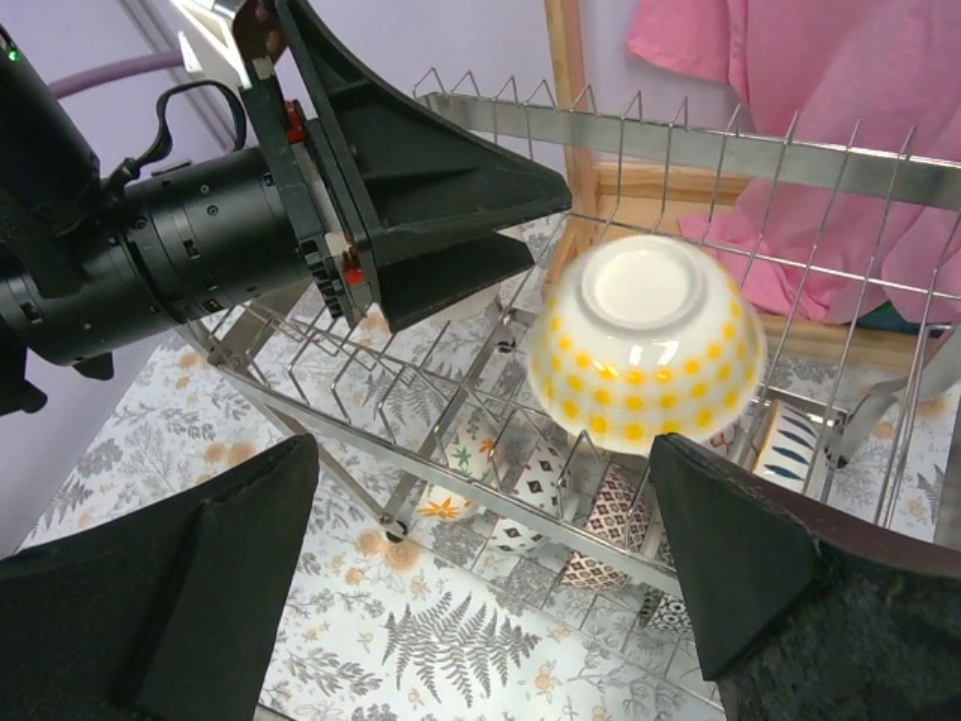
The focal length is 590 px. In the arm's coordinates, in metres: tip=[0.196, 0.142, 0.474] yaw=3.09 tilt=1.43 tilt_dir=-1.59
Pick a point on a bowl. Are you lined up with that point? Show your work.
Bowl: at (649, 346)
Going straight down, the gripper lands at: (596, 651)
Error right in the image: about 0.052 m
Error up in the image: about 0.075 m
Image right, in the arm's axes = (cos(yaw), sin(yaw)) = (cos(3.09), sin(3.09)) = (-0.999, 0.052)
Image up, in the arm's axes = (-sin(yaw), cos(yaw)) = (-0.052, -0.999)
Move = error right * image right + error up * image up = 0.052 * (-0.999, 0.052) + 0.075 * (-0.052, -0.999) = (-0.056, -0.072) m
New position = tip + move = (0.196, 0.142) + (-0.056, -0.072) = (0.140, 0.070) m
Length of the move = sqrt((-0.056)^2 + (-0.072)^2) = 0.091 m
Lined up (within 0.02 m)? 0.091 >= 0.02, so no
